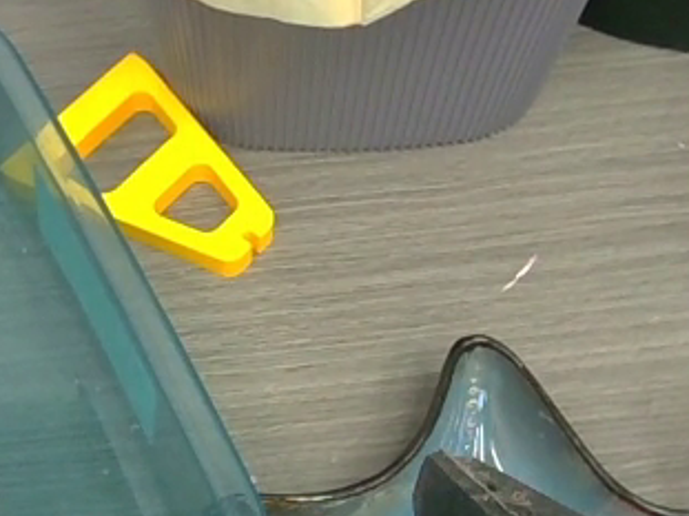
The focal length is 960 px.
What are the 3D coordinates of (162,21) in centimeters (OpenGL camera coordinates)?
(-8.5, 11.0, -44.8)

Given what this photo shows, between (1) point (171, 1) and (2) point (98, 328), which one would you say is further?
(1) point (171, 1)

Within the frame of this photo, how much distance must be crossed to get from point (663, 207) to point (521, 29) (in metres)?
0.117

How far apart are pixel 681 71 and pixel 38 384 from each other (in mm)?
362

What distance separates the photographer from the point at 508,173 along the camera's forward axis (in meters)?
0.496

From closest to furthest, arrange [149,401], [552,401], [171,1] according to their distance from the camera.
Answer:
[149,401], [552,401], [171,1]

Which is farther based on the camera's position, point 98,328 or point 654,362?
point 654,362

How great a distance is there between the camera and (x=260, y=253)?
1.507 ft

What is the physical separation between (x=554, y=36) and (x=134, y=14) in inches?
8.80

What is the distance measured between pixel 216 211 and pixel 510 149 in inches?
5.94

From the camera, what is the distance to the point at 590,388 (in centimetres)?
43.9

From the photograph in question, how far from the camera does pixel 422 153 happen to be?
499 mm

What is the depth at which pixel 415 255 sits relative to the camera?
0.467m

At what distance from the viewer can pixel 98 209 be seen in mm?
371

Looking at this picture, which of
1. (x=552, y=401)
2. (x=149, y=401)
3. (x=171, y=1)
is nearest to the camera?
(x=149, y=401)

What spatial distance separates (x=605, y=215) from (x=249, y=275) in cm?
17.2

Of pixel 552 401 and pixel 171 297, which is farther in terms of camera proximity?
pixel 171 297

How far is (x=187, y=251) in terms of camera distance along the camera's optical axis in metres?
0.444

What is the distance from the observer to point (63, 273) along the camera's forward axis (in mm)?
446

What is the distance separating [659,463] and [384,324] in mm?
129

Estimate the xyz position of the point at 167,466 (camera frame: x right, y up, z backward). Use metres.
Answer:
(-0.070, -0.083, -0.370)

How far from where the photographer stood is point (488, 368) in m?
0.397

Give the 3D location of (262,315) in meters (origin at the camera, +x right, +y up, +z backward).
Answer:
(-0.039, -0.027, -0.443)
